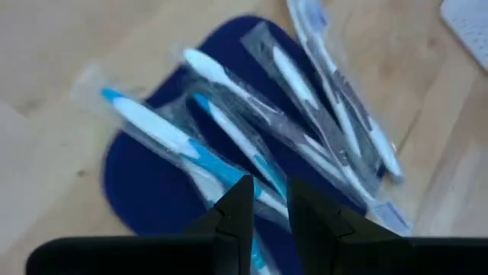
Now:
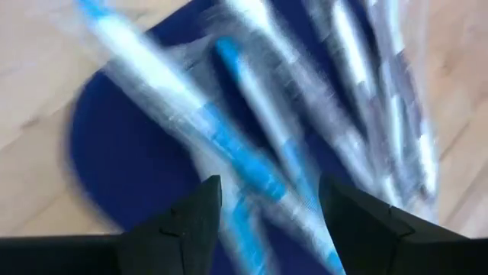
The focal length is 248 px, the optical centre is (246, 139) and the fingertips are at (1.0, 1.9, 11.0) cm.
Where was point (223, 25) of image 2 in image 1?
[192, 84]
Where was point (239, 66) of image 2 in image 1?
[210, 107]
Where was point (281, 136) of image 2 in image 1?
[250, 150]
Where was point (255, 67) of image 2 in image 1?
[221, 106]
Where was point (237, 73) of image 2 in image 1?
[210, 113]
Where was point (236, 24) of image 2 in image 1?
[203, 81]
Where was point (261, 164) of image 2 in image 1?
[238, 172]
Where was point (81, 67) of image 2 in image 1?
[102, 129]
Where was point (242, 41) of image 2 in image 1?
[209, 91]
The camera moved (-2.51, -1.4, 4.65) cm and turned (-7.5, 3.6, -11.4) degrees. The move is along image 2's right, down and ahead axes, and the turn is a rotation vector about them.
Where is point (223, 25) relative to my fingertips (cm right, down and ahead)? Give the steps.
In image 1: (192, 84)
Lens distortion: small
Corrected for the turn = (192, 84) rotated by (7.5, -3.6, 11.4) degrees = (189, 36)
Shift in x = 189 − 223 = -34 px
Pixels from centre = 189 − 246 = -57 px
Depth = (focal length × move right − pixels from centre × move ahead) / shift = (248 × (-2.51) − (-57) × 4.65) / (-34) = (-622.48 − (-265.05)) / (-34) = -357.43 / (-34) = 10.5 cm
Right of the camera = (x − centre x) × depth / focal length = (223 − 246) × 10.5 / 248 = -1.0 cm
Down from the camera = (y − centre y) × depth / focal length = (25 − 139) × 10.5 / 248 = -4.8 cm
From the fingertips = (right, down, depth) − fingertips = (-1.0, -4.8, 10.5) − (1.0, 1.9, 11.0) = (-2.0, -6.7, -0.5) cm
Is that point where the fingertips would close? no
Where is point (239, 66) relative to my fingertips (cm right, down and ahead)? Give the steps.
In image 1: (210, 107)
Lens distortion: small
Corrected for the turn = (210, 107) rotated by (7.5, -3.6, 11.4) degrees = (203, 65)
Shift in x = 203 − 239 = -36 px
Pixels from centre = 203 − 246 = -43 px
Depth = (focal length × move right − pixels from centre × move ahead) / shift = (248 × (-2.51) − (-43) × 4.65) / (-36) = (-622.48 − (-199.95)) / (-36) = -422.53 / (-36) = 11.7 cm
Right of the camera = (x − centre x) × depth / focal length = (239 − 246) × 11.7 / 248 = -0.3 cm
Down from the camera = (y − centre y) × depth / focal length = (66 − 139) × 11.7 / 248 = -3.4 cm
From the fingertips = (right, down, depth) − fingertips = (-0.3, -3.4, 11.7) − (1.0, 1.9, 11.0) = (-1.3, -5.3, 0.7) cm
Is that point where the fingertips would close? no
